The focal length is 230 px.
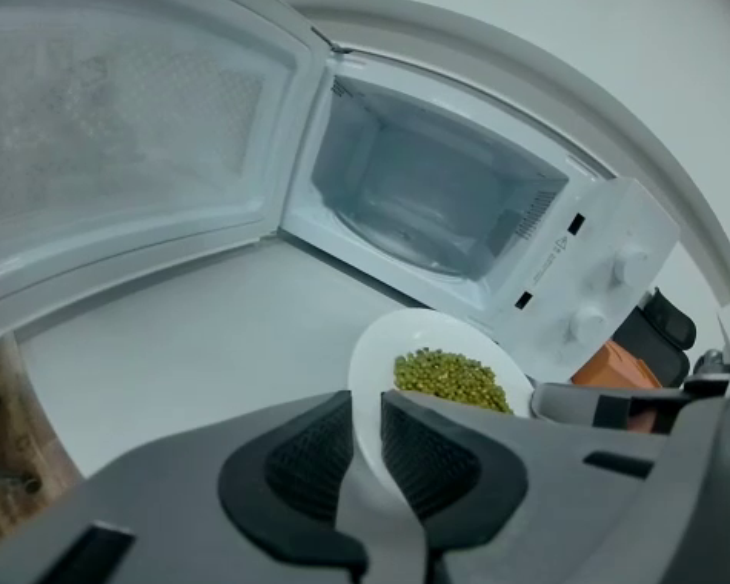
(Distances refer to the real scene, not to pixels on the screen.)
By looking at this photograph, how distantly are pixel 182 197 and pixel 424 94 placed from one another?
0.251m

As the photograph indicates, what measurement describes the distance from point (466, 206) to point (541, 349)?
342 millimetres

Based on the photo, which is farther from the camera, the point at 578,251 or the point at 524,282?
the point at 524,282

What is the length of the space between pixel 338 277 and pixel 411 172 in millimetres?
319

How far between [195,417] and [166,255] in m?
0.145

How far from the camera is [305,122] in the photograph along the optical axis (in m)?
0.222

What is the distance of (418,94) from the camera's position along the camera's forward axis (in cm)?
18.8

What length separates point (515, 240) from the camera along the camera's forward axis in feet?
0.868

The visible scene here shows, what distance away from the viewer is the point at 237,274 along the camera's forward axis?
0.226 metres

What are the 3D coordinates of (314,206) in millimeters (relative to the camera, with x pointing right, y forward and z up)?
(-75, 324, 125)

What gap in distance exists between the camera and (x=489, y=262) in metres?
0.329

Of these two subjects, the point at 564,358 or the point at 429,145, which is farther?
the point at 429,145

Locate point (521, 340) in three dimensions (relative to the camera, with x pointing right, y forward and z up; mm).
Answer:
(177, 231, -56)

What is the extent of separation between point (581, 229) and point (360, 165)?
41.1cm

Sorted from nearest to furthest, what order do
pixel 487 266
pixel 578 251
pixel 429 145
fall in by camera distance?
pixel 578 251 → pixel 487 266 → pixel 429 145

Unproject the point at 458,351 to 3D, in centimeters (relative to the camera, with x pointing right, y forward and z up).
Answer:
(7.2, 16.8, -4.6)

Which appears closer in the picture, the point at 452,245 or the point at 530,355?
the point at 530,355

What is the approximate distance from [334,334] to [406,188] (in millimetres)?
395

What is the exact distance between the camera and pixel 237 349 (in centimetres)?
16.2

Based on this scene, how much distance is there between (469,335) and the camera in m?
0.178

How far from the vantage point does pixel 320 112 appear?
22.7cm

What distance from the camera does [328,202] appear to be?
14.35 inches

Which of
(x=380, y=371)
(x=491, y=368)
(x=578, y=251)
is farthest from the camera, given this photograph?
(x=578, y=251)
